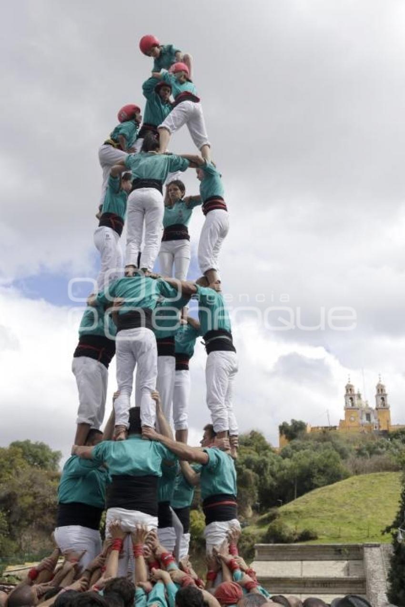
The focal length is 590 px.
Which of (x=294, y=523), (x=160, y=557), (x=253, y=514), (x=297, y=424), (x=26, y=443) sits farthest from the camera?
(x=297, y=424)

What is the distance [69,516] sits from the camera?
7.80m

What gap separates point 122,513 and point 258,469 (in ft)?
103

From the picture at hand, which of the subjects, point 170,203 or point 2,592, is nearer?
point 2,592

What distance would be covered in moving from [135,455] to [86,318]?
104 inches

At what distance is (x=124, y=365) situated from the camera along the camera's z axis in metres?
7.80

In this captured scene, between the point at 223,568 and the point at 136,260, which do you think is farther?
the point at 136,260

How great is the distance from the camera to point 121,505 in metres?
6.86

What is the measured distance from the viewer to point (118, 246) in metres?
10.3

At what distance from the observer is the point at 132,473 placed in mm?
6934

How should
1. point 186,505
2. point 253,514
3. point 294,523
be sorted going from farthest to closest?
point 253,514, point 294,523, point 186,505

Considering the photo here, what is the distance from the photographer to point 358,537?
2341 cm

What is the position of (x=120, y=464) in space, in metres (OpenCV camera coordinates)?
(-0.95, 1.88, 6.93)

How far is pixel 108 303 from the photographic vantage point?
8500mm

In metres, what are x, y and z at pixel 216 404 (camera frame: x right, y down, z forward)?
(0.19, 1.41, 8.28)

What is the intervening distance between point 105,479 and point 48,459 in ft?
129

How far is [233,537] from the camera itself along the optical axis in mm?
7648

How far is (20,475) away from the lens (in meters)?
33.0

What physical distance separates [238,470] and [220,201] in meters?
25.7

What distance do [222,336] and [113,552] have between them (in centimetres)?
339

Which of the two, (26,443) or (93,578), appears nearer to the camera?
(93,578)

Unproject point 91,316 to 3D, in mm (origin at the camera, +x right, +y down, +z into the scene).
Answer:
(-1655, 191, 8836)

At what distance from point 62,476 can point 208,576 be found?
237cm
